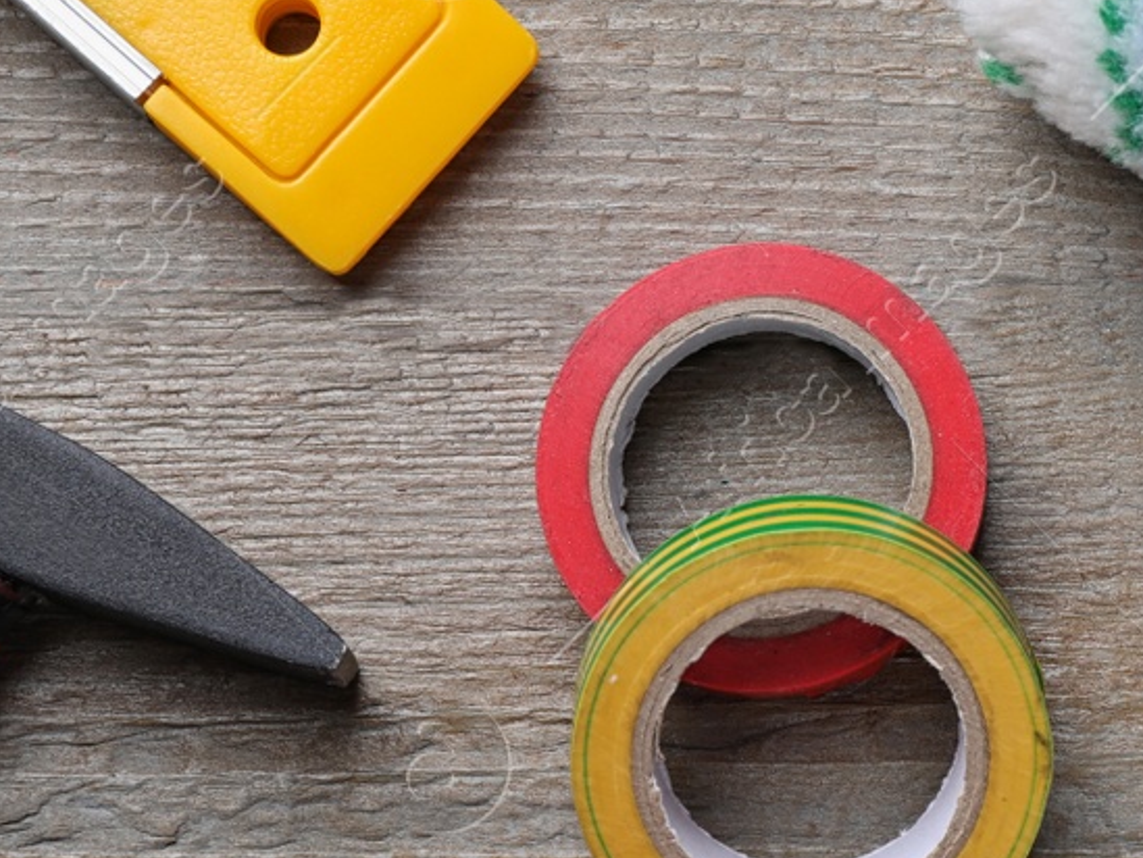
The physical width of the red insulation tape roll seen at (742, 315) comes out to 5.8 cm.
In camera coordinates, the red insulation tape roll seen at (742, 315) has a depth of 37.7 cm.
